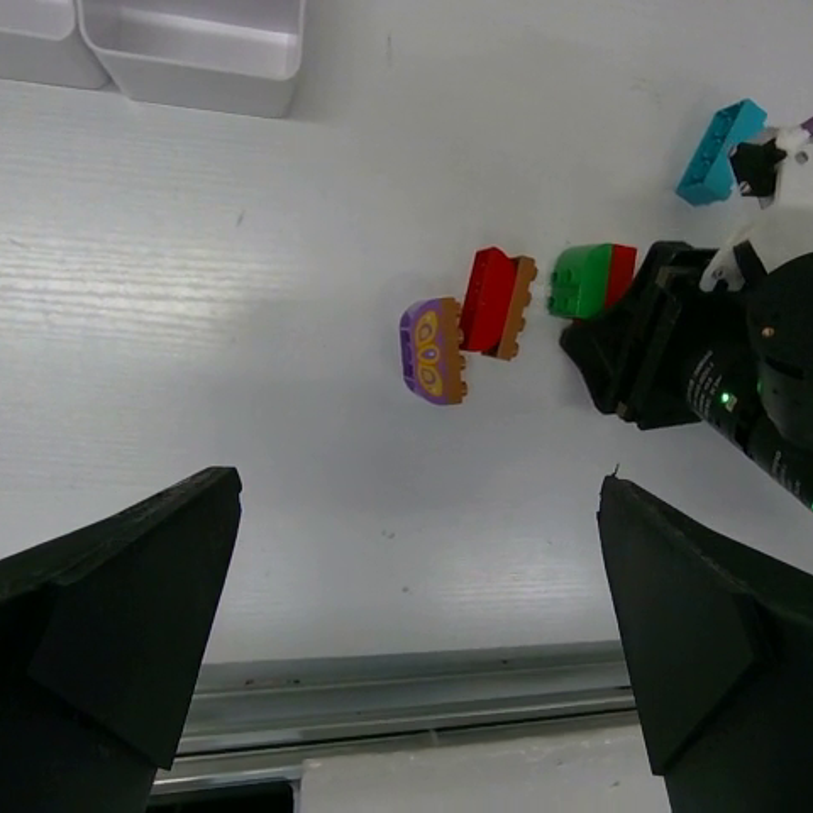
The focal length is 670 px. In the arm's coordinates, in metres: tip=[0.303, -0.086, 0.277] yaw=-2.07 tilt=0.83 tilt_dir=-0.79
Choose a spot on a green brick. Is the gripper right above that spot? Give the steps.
Green brick: at (583, 266)
Spot straight below the gripper: (304, 396)
Error right in the image ≈ 0.161 m
Error up in the image ≈ 0.079 m
Image right, in the arm's axes = (cos(yaw), sin(yaw)) = (cos(-2.07), sin(-2.07)) = (-0.479, -0.878)
Image up, in the arm's axes = (-sin(yaw), cos(yaw)) = (0.878, -0.479)
Move = error right × image right + error up × image up = 0.161 × (-0.479, -0.878) + 0.079 × (0.878, -0.479) = (-0.008, -0.179) m
Goal = tip + move = (0.303, -0.086) + (-0.008, -0.179) = (0.295, -0.265) m
Distance to move = √((-0.008)² + (-0.179)²) = 0.179 m
Lined up (within 0.02 m)? 0.179 ≥ 0.02, so no
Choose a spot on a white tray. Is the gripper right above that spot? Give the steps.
White tray: at (244, 51)
Spot straight below the gripper: (304, 396)
Error right in the image ≈ -0.031 m
Error up in the image ≈ 0.194 m
Image right, in the arm's axes = (cos(yaw), sin(yaw)) = (cos(-2.07), sin(-2.07)) = (-0.479, -0.878)
Image up, in the arm's axes = (-sin(yaw), cos(yaw)) = (0.878, -0.479)
Move = error right × image right + error up × image up = -0.031 × (-0.479, -0.878) + 0.194 × (0.878, -0.479) = (0.185, -0.066) m
Goal = tip + move = (0.303, -0.086) + (0.185, -0.066) = (0.488, -0.152) m
Distance to move = √(0.185² + (-0.066)²) = 0.196 m
Lined up (within 0.02 m)? 0.196 ≥ 0.02, so no
